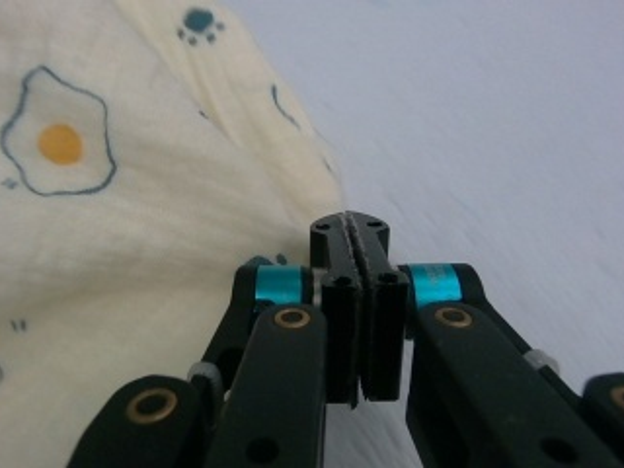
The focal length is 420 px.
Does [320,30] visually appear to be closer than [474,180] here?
No

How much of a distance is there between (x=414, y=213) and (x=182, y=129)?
8.0cm

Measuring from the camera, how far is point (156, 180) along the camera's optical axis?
0.13m

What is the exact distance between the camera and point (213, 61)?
0.16m

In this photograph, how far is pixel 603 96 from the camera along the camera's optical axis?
0.15 meters

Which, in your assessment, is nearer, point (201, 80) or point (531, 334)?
point (531, 334)

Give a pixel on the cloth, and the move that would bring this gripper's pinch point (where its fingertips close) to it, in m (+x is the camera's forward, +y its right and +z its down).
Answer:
(73, 205), offset (0.003, -0.072, -0.016)

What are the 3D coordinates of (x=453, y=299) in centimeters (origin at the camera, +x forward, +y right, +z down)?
(8.0, 2.7, 1.2)

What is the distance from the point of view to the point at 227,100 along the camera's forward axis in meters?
0.15

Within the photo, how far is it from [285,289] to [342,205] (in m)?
0.05

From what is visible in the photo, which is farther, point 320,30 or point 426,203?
point 320,30

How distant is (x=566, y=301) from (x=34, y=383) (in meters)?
0.14

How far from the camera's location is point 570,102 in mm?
148

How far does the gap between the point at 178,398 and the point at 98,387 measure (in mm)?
47

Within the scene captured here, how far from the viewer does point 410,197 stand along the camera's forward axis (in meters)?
0.13

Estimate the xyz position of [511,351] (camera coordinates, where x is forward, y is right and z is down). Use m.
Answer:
(0.062, 0.029, 0.017)

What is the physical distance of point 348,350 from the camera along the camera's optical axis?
7.9 centimetres

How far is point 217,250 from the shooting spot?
0.375 ft
